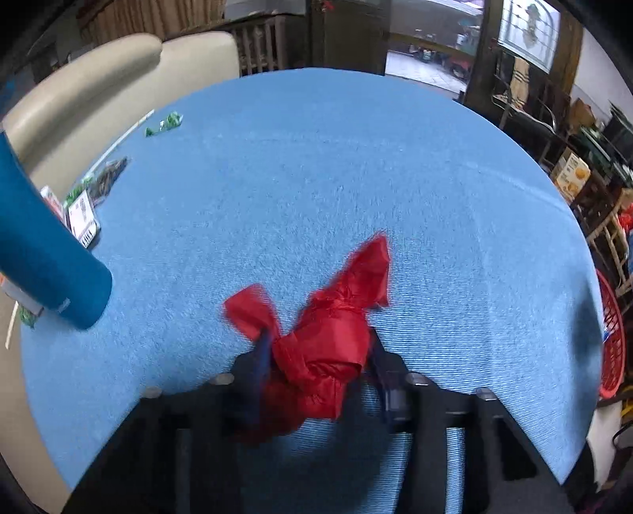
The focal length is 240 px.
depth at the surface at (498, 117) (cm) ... 153.9
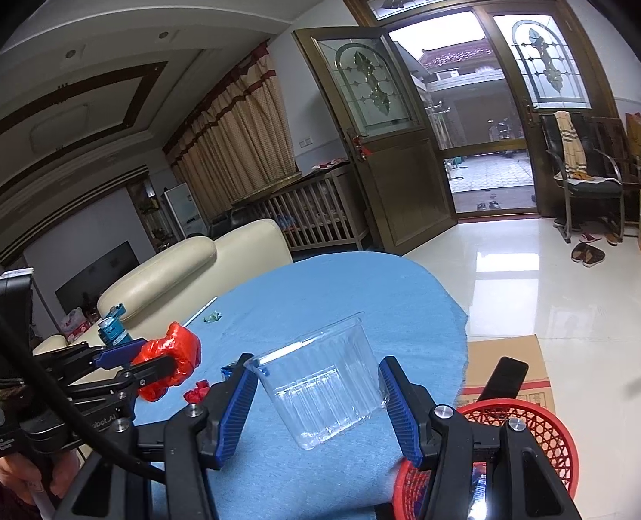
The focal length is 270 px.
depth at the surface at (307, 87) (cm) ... 251.2
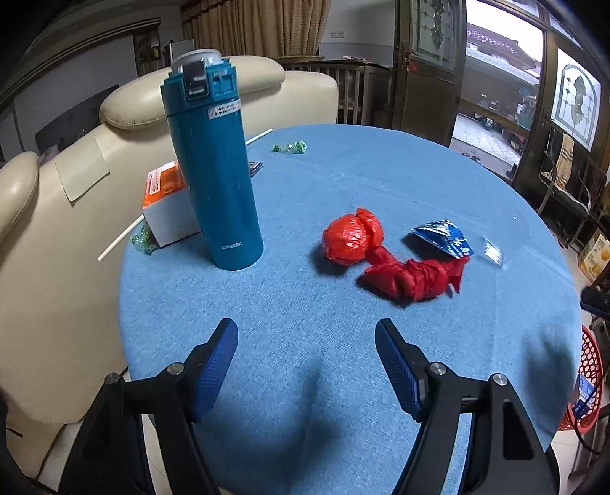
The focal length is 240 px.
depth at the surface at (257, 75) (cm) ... 47.5
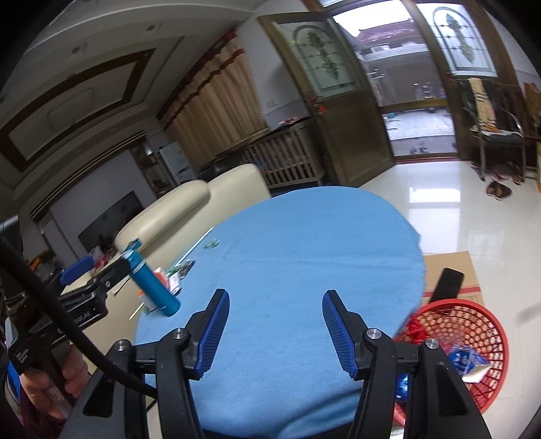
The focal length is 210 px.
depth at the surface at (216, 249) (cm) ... 75.1
